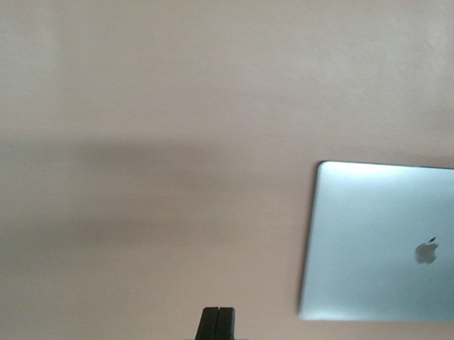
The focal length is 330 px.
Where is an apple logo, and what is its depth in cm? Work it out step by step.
Pixel: (425, 252)
Opposite edges: (416, 259), (436, 248)
Size in pixels = √((436 − 416)² + (259 − 248)²) = 23 px
Actual size ≈ 2.9 cm
Distance = focal length × actual size / size in pixels = 330 × 2.9 / 23 = 41.6 cm
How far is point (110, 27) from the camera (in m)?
0.337
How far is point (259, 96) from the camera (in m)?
0.363
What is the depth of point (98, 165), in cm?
37.4
